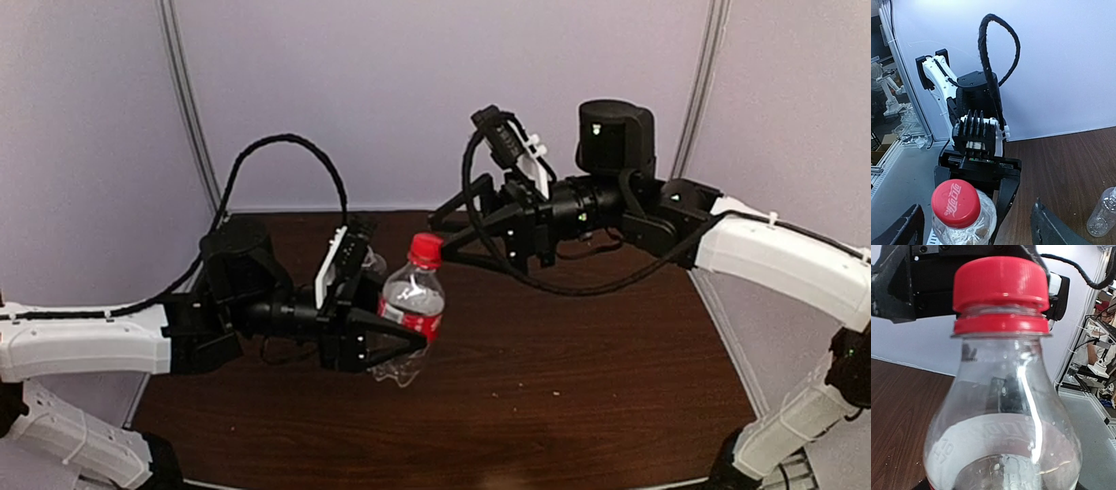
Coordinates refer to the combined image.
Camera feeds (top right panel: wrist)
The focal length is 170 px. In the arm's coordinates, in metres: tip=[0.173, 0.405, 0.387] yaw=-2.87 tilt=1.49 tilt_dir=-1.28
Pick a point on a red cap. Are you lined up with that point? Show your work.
Red cap: at (956, 203)
Where the gripper would land if lowered vertically: (977, 214)
Offset right in the picture ≈ -0.011 m
Offset up in the picture ≈ 0.003 m
Picture right, in the arm's axes = (cos(yaw), sin(yaw)) = (cos(-2.87), sin(-2.87)) = (-0.963, -0.268)
Picture up, in the arm's axes = (-sin(yaw), cos(yaw)) = (0.268, -0.963)
Move = offset right × picture right + offset up × picture up = -0.011 × (-0.963, -0.268) + 0.003 × (0.268, -0.963) = (0.011, 0.000) m
New position = tip + move = (0.173, 0.405) + (0.011, 0.000) = (0.184, 0.405) m
Length of the move = √(0.011² + 0.000²) = 0.011 m
Lined up (within 0.02 m)? 0.011 < 0.02, so yes
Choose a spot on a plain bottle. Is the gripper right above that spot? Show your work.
Plain bottle: at (1108, 210)
Where the gripper would land if lowered vertically: (977, 214)
Offset right in the picture ≈ 0.219 m
Offset up in the picture ≈ 0.073 m
Picture right, in the arm's axes = (cos(yaw), sin(yaw)) = (cos(-2.87), sin(-2.87)) = (-0.963, -0.268)
Picture up, in the arm's axes = (-sin(yaw), cos(yaw)) = (0.268, -0.963)
Move = offset right × picture right + offset up × picture up = 0.219 × (-0.963, -0.268) + 0.073 × (0.268, -0.963) = (-0.191, -0.129) m
New position = tip + move = (0.173, 0.405) + (-0.191, -0.129) = (-0.018, 0.276) m
Length of the move = √((-0.191)² + (-0.129)²) = 0.230 m
Lined up (within 0.02 m)? 0.230 ≥ 0.02, so no
